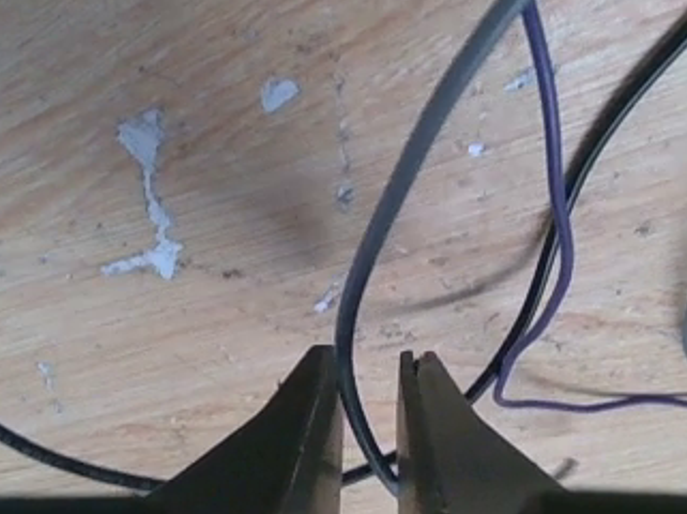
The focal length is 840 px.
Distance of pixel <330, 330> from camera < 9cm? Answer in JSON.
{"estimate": false}
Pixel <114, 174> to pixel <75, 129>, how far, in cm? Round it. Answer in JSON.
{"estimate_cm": 1}
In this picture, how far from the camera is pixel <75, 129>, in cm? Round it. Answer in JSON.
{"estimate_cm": 14}
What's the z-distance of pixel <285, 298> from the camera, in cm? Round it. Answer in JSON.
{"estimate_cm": 17}
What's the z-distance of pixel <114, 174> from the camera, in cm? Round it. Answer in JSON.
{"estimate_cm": 14}
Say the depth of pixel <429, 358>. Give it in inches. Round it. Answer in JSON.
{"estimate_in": 5}
